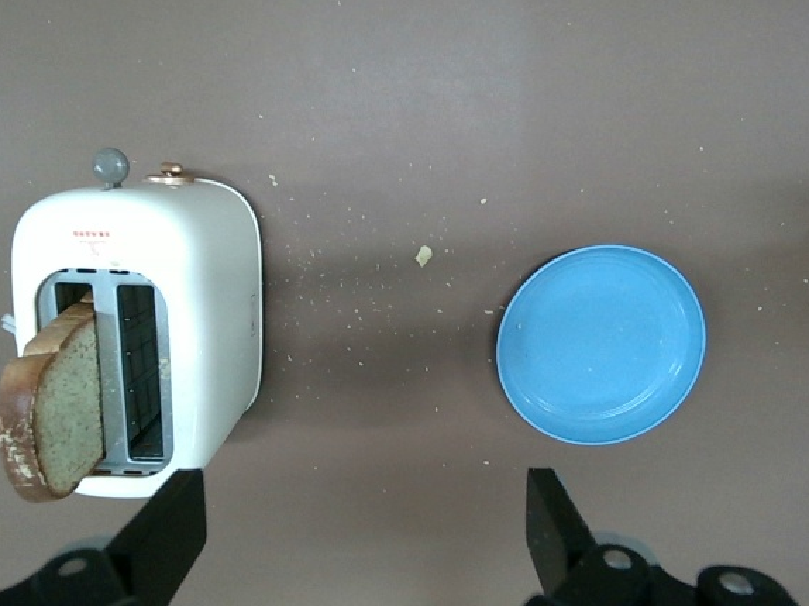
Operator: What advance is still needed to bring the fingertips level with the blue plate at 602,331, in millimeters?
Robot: Approximately 365 millimeters
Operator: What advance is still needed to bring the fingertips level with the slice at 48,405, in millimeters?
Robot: Approximately 150 millimeters
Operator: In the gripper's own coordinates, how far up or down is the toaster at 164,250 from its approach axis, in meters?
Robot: 0.060 meters up
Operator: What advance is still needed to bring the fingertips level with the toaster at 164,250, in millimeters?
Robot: Approximately 198 millimeters
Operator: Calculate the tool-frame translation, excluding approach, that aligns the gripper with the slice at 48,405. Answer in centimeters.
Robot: 19.7 centimeters left and 2.8 centimeters down
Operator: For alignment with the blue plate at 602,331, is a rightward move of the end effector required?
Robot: Yep
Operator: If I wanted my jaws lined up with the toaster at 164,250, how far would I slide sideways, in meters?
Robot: 0.146 meters left
